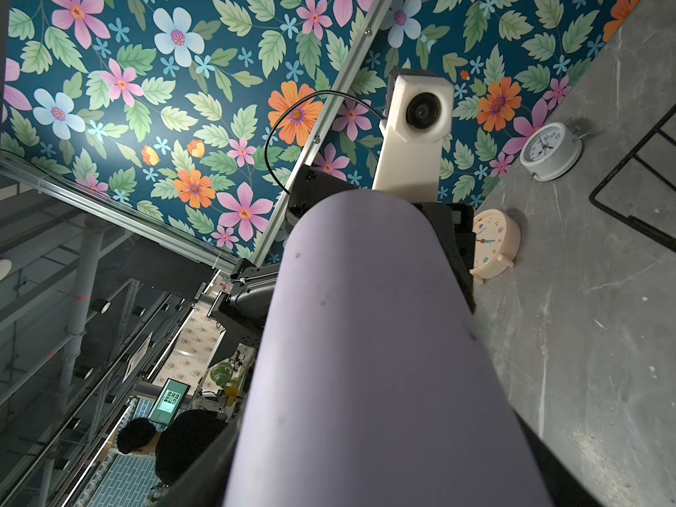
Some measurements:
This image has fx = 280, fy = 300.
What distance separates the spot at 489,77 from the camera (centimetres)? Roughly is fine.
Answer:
The camera is 56 centimetres from the spot at 489,77.
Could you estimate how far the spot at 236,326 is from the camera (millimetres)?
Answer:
About 453 millimetres from the camera.
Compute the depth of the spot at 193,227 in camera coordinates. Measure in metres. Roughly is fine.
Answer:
Somewhere near 0.77 metres.
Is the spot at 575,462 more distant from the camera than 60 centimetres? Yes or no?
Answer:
No.
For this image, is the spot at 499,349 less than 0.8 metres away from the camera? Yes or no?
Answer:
Yes.
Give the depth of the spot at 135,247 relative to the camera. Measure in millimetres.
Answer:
I'd say 864 millimetres.
